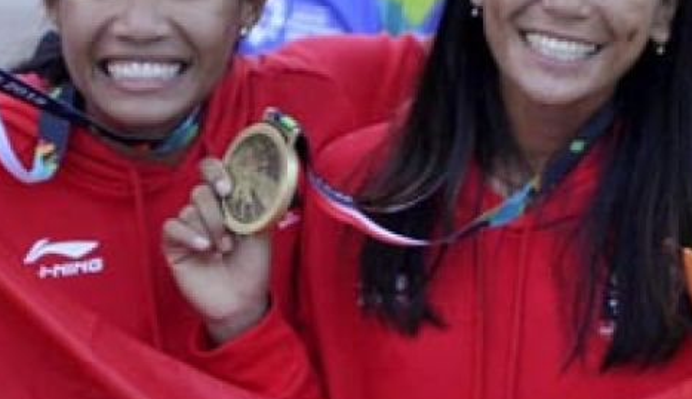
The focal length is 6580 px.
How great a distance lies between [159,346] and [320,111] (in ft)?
1.63

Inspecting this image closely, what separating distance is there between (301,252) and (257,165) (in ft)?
1.51

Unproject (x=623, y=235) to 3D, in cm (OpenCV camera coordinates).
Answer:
(32, 4, 771)

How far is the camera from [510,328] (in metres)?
7.75

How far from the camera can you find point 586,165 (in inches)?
309

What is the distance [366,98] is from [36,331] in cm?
83

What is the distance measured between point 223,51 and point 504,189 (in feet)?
1.27

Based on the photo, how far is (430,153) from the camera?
7.93 metres

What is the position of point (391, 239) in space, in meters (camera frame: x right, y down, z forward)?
(0.05, 0.05, 7.62)

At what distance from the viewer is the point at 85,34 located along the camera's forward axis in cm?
787

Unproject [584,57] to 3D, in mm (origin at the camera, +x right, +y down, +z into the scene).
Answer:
(279, -167, 7707)

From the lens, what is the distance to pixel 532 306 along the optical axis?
774cm

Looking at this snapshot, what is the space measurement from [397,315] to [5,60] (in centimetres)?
400

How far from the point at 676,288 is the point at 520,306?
0.26 metres

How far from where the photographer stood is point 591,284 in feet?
25.2

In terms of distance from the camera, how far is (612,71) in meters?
7.75

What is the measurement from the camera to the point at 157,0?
7.89 meters

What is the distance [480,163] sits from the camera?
7.94 meters
